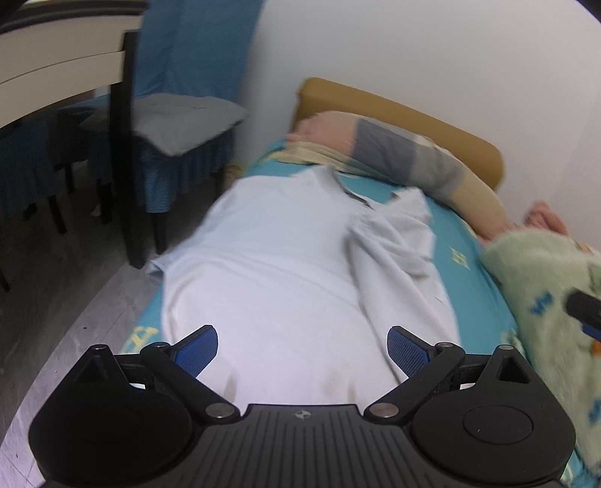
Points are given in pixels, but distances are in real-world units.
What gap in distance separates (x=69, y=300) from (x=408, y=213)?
918 millimetres

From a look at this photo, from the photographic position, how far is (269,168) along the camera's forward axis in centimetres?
58.3

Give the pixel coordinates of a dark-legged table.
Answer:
[64,75]

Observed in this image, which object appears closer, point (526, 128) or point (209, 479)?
point (209, 479)

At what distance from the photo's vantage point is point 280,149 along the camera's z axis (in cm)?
67.1

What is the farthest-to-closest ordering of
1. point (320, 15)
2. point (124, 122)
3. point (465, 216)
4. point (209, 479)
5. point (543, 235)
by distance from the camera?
point (320, 15)
point (465, 216)
point (124, 122)
point (543, 235)
point (209, 479)

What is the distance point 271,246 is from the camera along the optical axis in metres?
0.369

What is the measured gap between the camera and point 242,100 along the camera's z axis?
102.5cm

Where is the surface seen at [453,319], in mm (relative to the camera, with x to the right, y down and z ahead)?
(202, 90, 338)

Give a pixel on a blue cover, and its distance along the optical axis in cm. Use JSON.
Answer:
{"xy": [195, 53], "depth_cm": 75.5}

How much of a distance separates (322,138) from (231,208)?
320mm

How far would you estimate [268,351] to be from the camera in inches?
10.05

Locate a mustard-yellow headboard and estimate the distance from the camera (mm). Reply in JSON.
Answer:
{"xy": [406, 116], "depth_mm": 842}

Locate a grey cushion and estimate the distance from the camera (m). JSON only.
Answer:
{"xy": [184, 120], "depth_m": 0.632}

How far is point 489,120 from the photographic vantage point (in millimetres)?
845

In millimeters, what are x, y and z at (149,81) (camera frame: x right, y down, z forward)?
(-672, -740, 881)

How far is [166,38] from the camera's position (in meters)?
0.768

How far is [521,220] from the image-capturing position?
1.036 meters

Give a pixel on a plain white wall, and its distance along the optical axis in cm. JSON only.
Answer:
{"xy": [432, 53], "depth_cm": 76.2}

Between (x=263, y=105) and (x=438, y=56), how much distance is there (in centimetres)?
73.6

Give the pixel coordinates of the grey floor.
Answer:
(64, 300)

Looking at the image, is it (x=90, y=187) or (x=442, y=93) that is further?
(x=90, y=187)

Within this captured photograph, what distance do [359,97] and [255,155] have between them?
20.84 inches
